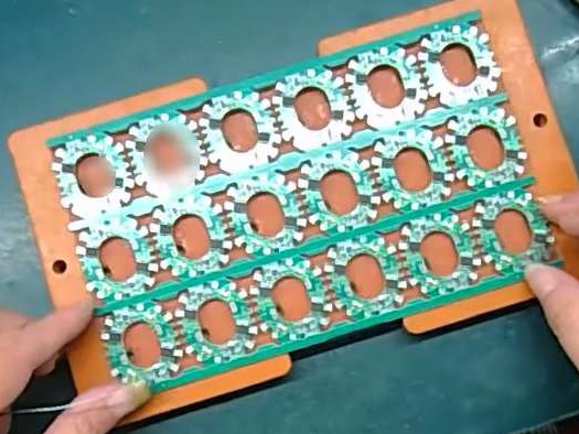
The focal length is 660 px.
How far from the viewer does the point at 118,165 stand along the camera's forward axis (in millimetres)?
295

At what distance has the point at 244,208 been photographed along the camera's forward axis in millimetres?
292

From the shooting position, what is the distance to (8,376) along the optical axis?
237 millimetres

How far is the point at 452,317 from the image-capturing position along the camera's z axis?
11.23 inches

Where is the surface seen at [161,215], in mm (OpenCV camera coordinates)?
(-56, 0, 291)

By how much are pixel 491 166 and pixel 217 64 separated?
13.7cm

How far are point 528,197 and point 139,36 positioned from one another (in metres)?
0.196

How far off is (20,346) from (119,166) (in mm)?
90

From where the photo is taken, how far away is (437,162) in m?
0.292

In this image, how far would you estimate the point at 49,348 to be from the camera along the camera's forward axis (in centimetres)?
25.3

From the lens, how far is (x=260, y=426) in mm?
296

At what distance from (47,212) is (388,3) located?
0.187m

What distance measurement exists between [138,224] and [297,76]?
0.315ft

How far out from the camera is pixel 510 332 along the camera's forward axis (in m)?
0.299

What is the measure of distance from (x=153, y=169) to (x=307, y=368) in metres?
0.113

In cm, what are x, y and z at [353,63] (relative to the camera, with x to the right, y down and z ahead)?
(2.9, -6.8, 29.9)

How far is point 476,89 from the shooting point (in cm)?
29.6

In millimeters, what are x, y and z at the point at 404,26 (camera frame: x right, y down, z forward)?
(52, -85, 304)
